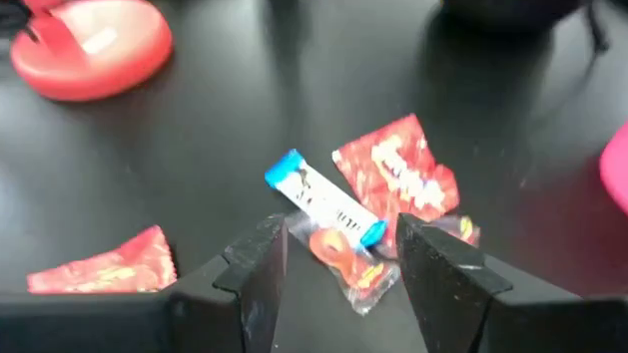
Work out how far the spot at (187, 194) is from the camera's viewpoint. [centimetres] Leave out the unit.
24.3
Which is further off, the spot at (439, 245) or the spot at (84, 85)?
spot at (84, 85)
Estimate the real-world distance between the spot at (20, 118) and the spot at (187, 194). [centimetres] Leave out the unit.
19.6
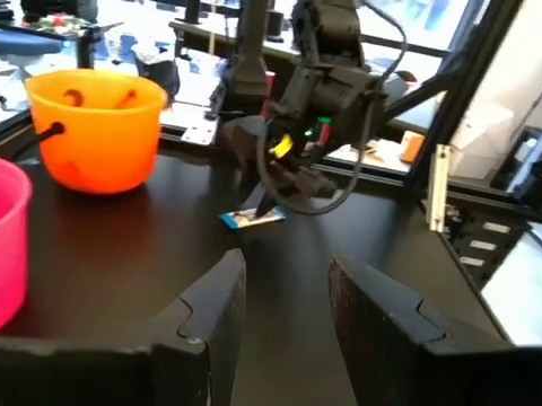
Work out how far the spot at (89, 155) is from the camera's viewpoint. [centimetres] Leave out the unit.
43.5
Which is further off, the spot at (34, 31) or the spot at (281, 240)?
spot at (34, 31)
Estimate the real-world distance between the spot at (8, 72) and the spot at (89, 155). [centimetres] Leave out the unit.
340.5
